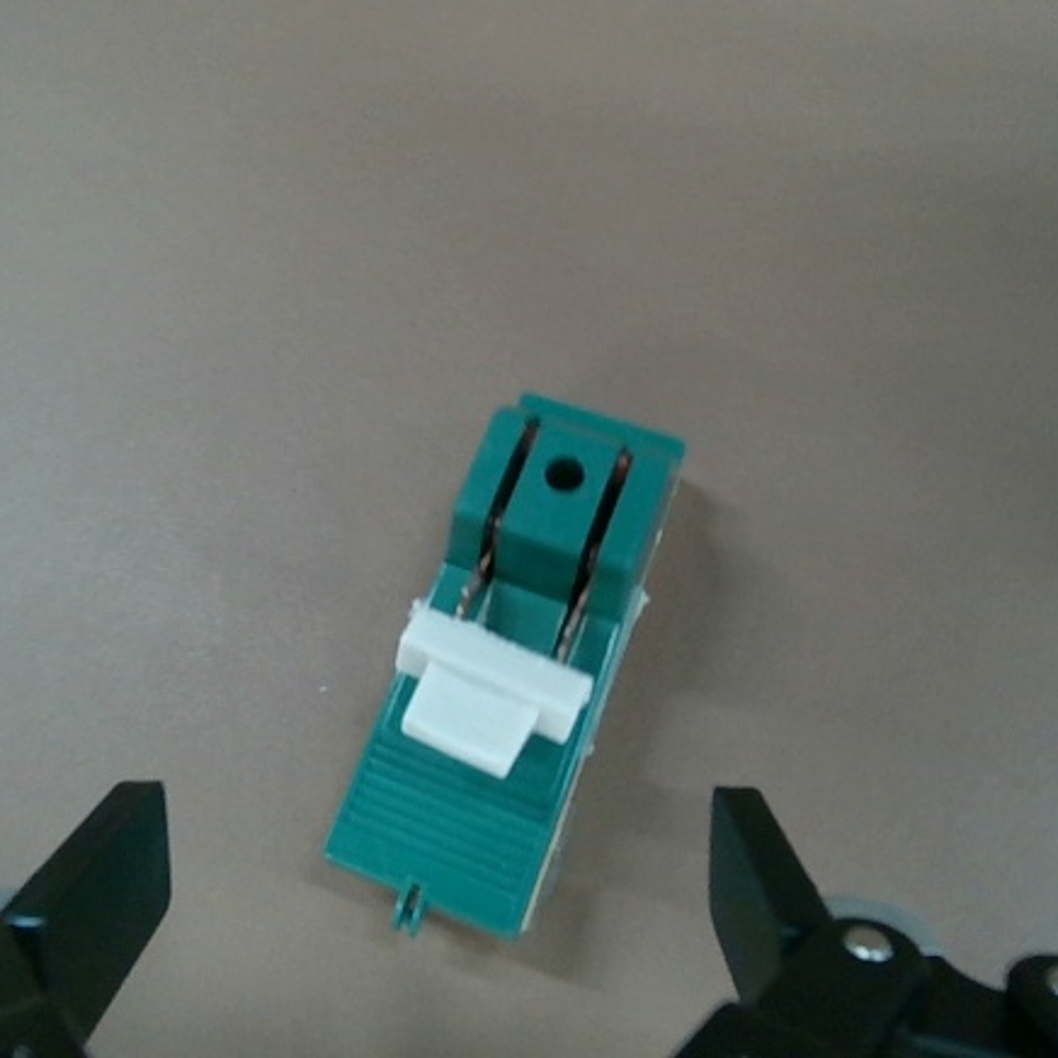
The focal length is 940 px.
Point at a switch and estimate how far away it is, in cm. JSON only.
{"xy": [539, 598], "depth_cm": 20.9}
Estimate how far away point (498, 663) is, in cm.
18.3
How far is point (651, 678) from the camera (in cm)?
23.3
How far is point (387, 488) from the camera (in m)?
0.259
